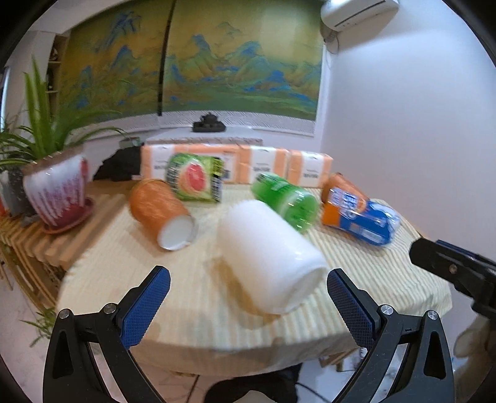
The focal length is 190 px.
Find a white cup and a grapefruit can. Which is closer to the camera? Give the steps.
White cup: pixel (274, 263), depth ≈ 13.6 cm
Grapefruit can: pixel (193, 177), depth ≈ 29.8 cm
Depths: 13.6 < 29.8
Closer: white cup
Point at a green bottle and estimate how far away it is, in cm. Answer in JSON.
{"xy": [291, 202], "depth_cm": 24.4}
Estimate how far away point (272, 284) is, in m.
0.13
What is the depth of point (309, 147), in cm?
176.9
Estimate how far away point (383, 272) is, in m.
0.21
